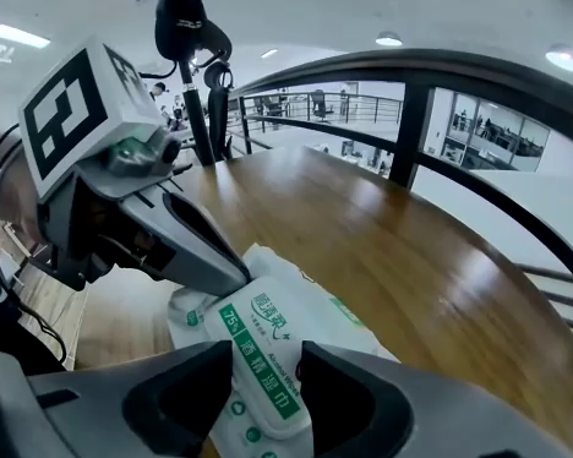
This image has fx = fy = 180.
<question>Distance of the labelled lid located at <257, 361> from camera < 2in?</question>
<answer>No.</answer>
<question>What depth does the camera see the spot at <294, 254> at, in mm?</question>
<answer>223mm.</answer>
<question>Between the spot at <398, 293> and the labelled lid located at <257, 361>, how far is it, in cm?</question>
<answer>15.9cm.</answer>
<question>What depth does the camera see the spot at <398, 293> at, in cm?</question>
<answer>17.2cm.</answer>
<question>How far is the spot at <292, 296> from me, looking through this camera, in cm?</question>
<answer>12.2cm.</answer>
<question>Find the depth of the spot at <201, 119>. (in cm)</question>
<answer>50.3cm.</answer>
